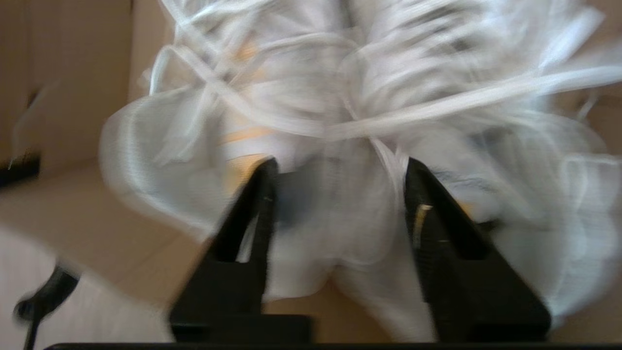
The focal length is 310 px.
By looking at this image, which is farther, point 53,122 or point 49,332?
point 49,332

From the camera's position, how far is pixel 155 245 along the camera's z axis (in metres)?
0.18

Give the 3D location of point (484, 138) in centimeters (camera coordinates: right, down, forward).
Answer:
(7.8, -1.7, 14.0)

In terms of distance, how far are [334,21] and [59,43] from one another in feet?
0.56

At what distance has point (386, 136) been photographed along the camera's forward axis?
148mm

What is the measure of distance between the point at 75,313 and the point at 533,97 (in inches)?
20.22

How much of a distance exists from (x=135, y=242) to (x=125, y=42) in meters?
0.15

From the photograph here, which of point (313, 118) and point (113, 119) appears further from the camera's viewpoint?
point (113, 119)

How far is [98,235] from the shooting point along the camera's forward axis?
0.18 metres

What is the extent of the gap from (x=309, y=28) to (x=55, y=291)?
281mm

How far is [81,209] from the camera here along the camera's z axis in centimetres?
19.4

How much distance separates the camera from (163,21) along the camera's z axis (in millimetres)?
227

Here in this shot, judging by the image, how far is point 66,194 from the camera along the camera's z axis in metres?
0.20

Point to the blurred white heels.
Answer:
(340, 214)

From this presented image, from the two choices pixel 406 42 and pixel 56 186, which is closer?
pixel 406 42

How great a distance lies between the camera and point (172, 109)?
18.0cm

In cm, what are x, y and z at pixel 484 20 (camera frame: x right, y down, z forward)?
(7.5, -6.8, 13.4)

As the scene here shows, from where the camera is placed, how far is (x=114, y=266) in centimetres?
16.1
